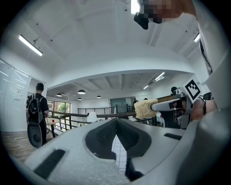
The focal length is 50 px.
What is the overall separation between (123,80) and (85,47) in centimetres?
384.2

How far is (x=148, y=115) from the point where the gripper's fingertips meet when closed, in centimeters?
13.2

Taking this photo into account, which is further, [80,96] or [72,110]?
[80,96]

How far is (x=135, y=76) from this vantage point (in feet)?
14.63

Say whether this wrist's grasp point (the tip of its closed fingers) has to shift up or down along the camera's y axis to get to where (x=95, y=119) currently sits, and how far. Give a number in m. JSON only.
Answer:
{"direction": "down", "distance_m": 0.451}

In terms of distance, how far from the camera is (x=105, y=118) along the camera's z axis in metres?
1.29

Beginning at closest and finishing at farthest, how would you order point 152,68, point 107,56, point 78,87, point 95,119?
point 95,119, point 152,68, point 107,56, point 78,87

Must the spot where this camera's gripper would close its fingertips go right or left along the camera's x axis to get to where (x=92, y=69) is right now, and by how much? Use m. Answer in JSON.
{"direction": "left", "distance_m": 0.740}

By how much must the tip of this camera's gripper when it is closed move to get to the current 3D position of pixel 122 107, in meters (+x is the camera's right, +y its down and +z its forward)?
(0.770, 1.762, 6.172)

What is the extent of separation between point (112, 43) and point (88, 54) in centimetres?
104.1

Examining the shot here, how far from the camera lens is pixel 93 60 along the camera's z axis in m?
1.65

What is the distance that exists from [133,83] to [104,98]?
367.3 cm

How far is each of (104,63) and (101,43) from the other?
3.829 ft

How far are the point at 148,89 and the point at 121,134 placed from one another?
749.1 centimetres

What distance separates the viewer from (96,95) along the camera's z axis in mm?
6530

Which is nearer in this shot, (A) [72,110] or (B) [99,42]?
(B) [99,42]

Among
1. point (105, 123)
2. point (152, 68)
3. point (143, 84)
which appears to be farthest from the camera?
point (143, 84)

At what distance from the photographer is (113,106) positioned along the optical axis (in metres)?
6.38

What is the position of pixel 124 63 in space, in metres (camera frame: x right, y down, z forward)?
(0.269, -0.833, 1.497)

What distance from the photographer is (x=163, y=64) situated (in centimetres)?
139.6

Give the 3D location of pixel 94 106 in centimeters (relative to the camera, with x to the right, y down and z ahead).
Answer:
(-263.7, 174.0, 628.0)

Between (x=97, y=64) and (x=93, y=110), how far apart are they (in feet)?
19.40

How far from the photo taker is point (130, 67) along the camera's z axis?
1.45 meters

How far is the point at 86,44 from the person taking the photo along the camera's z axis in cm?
176.1

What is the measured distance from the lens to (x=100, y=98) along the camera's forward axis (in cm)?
647.3

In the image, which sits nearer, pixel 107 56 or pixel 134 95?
pixel 107 56

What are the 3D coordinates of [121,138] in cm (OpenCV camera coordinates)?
(1.2, 9.1, 8.8)
